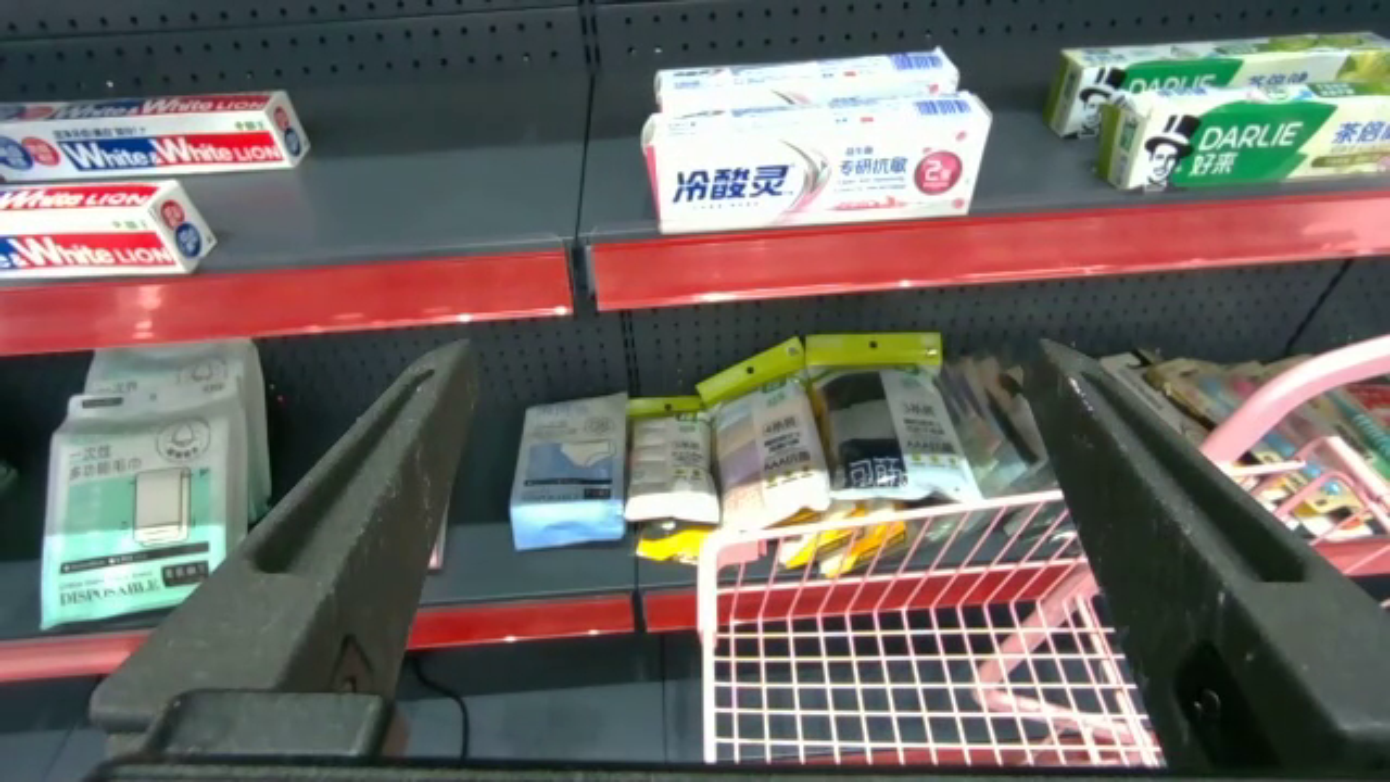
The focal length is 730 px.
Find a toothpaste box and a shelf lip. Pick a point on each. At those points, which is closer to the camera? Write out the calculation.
Toothpaste box: at (200, 133), depth ~ 50.0 cm
Shelf lip: at (1275, 229), depth ~ 45.4 cm
Compare the depths: 45.4 < 50.0
Closer: shelf lip
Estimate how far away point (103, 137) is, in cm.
50.0
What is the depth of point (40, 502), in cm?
84.7
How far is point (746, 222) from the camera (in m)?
0.423
